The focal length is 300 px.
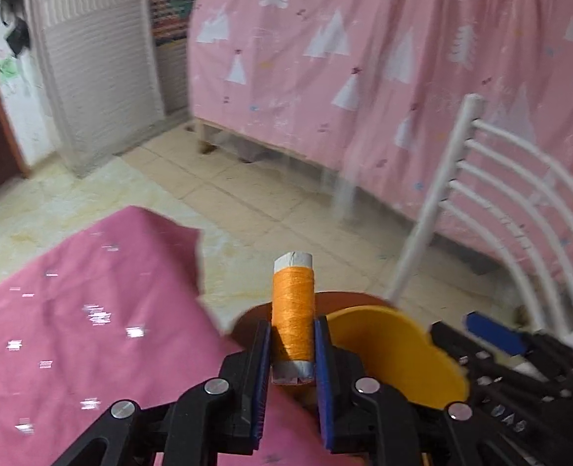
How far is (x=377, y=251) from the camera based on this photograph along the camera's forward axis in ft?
4.029

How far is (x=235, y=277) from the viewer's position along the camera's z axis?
44.33 inches

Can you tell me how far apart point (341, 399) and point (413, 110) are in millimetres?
1024

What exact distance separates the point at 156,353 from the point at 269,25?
4.252 feet

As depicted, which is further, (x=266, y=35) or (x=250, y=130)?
(x=250, y=130)

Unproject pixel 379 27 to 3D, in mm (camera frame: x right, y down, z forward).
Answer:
(311, -713, 835)

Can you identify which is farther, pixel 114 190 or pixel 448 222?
pixel 114 190

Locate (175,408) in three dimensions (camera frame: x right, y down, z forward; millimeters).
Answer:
(-29, 44, 64)

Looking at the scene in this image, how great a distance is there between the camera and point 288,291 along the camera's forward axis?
123 mm

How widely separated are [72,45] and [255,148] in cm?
128.3

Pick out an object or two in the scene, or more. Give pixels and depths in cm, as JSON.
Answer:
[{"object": "pale cardboard core", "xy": [293, 371], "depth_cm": 10.4}, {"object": "white slatted panel", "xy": [91, 51], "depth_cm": 126.5}, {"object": "round yellow plastic bin", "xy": [408, 358], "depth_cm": 32.9}]

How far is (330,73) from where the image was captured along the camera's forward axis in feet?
3.360

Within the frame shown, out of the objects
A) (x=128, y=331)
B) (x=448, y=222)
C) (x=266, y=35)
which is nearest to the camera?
(x=128, y=331)

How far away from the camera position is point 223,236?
1273 mm

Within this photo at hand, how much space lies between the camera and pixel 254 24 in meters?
1.084

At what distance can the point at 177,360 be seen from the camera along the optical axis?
0.176 m

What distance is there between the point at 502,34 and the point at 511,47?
5.2 centimetres

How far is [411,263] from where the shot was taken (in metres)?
0.513
